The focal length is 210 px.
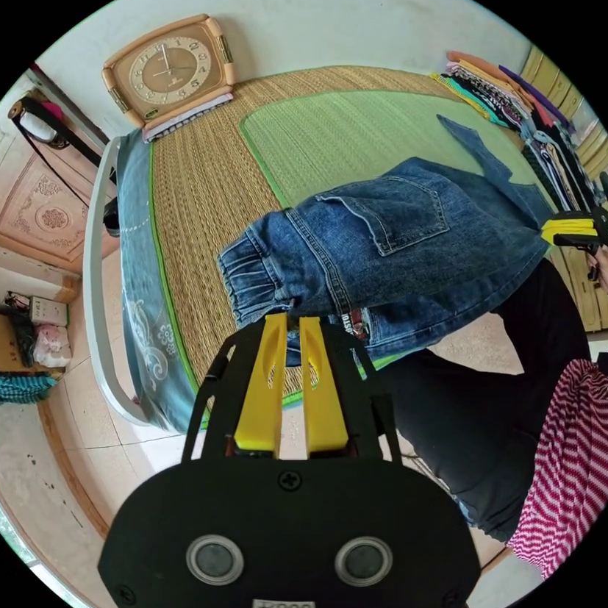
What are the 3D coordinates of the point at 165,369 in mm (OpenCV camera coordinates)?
(-229, 103, 281)

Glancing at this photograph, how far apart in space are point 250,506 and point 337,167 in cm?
47.0

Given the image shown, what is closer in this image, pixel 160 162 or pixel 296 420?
pixel 160 162

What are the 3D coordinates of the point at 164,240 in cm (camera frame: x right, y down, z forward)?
(-26.6, -12.9, 33.6)

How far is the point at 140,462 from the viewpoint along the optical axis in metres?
0.694

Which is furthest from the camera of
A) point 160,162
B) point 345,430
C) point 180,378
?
point 160,162

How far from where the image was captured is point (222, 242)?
13.08 inches

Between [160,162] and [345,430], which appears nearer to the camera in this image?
[345,430]

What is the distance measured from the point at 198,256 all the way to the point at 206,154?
28.1 centimetres

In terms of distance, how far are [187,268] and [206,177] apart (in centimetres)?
21.3

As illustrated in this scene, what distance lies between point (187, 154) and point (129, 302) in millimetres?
383

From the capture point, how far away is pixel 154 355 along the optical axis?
286 mm

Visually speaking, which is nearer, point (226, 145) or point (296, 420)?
point (226, 145)

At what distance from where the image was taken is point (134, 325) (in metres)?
0.300

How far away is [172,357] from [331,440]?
322 millimetres

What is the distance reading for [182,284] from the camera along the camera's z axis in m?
0.317

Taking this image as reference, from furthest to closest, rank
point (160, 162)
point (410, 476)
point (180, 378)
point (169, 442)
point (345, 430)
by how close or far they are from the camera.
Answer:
point (169, 442), point (160, 162), point (180, 378), point (345, 430), point (410, 476)

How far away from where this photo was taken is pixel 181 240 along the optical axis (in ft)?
1.104

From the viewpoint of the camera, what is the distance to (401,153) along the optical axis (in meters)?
0.382

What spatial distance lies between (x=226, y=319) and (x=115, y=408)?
0.239 meters

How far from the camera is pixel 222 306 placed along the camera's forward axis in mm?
306

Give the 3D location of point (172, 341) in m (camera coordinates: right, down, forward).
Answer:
(-0.217, 0.058, 0.295)

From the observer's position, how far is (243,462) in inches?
1.79
